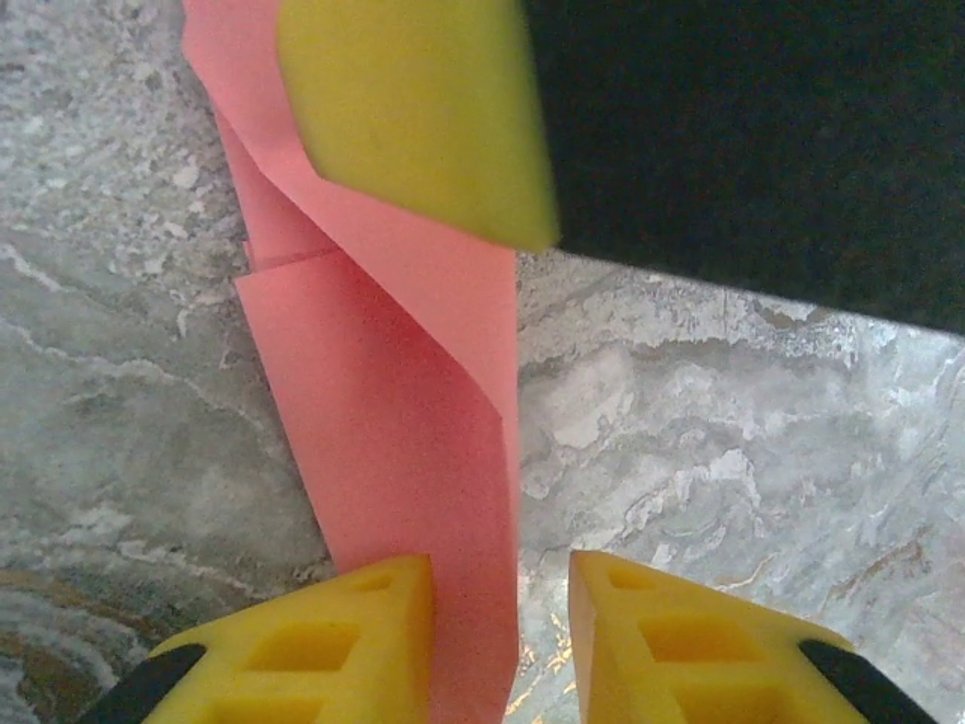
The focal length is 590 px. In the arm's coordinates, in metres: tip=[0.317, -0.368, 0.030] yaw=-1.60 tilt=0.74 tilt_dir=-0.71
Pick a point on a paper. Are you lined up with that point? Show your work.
Paper: at (380, 309)
Going straight down, the gripper lands at: (491, 582)
Error right in the picture ≈ -0.019 m
Error up in the picture ≈ 0.042 m
Picture right, in the arm's axes = (cos(yaw), sin(yaw)) = (cos(-1.60), sin(-1.60)) = (-0.029, -1.000)
Picture up, in the arm's axes = (-sin(yaw), cos(yaw)) = (1.000, -0.029)
Move = error right × picture right + error up × picture up = -0.019 × (-0.029, -1.000) + 0.042 × (1.000, -0.029) = (0.043, 0.018) m
New position = tip + move = (0.317, -0.368) + (0.043, 0.018) = (0.360, -0.350) m
Length of the move = √(0.043² + 0.018²) = 0.047 m
Lined up (within 0.02 m)? 0.047 ≥ 0.02, so no
